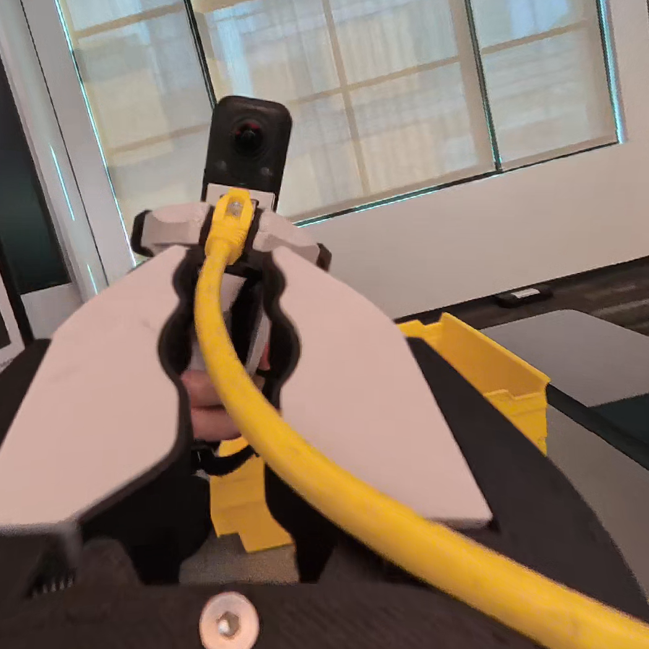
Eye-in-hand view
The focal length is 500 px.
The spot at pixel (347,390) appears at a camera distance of 8.7 centimeters.
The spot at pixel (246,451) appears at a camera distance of 25.5 centimeters.
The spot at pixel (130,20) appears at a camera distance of 252.8 centimeters.
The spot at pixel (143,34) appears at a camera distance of 256.3 centimeters.
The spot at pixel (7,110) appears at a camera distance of 122.7 centimeters.
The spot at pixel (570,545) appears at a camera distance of 7.0 centimeters.
